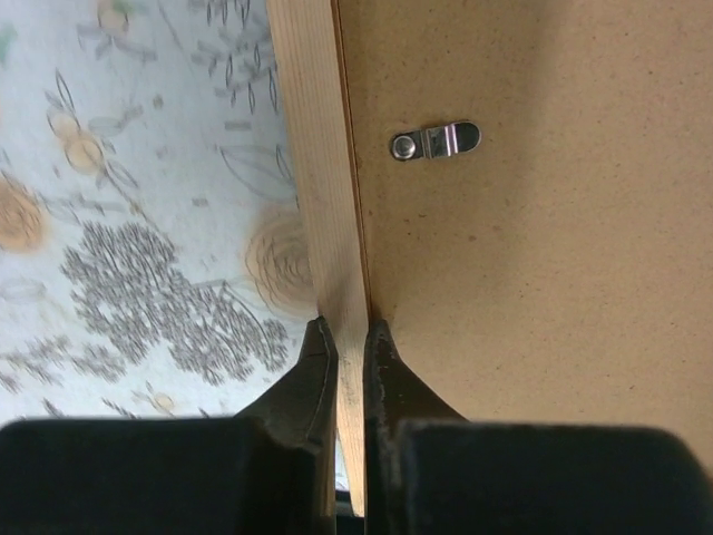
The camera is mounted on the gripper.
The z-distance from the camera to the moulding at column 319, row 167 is 12.4cm.
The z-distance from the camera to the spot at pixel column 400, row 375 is 9.7cm.
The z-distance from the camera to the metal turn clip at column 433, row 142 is 13.0cm.
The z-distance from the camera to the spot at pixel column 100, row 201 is 15.7cm.
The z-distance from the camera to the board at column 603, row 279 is 14.3cm.
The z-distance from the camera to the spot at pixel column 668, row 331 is 14.9cm.
